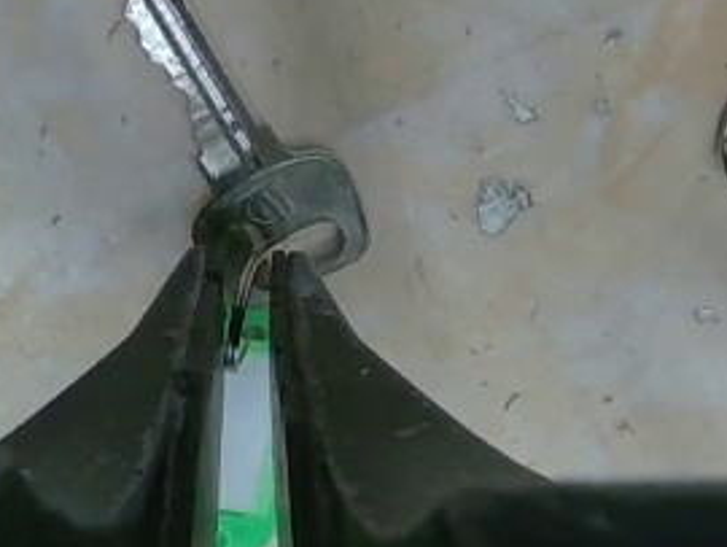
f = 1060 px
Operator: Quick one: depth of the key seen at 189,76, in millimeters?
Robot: 143 millimeters
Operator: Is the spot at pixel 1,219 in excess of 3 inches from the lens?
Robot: Yes
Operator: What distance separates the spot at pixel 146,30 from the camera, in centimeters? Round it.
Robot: 14 centimeters
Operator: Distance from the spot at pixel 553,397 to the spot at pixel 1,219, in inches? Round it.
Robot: 4 inches
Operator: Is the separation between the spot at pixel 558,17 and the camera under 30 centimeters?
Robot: Yes
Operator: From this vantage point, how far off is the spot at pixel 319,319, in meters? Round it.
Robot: 0.12 meters
